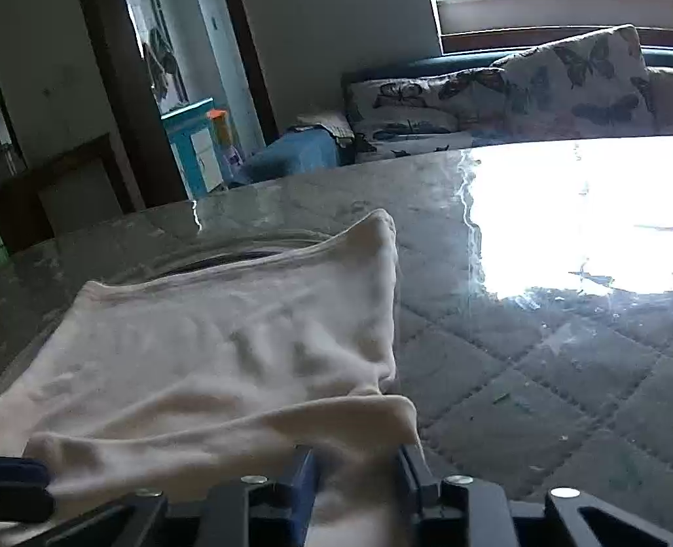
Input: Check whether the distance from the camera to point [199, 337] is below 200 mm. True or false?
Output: False
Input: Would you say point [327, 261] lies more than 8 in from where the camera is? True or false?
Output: True
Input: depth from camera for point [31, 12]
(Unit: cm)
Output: It's roughly 205.2 cm from the lens.
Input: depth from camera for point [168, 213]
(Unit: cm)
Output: It's about 61.2 cm away.
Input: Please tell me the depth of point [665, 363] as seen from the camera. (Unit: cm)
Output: Around 17.3 cm.
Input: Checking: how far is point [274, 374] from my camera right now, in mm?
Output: The camera is 237 mm from point [274, 374].
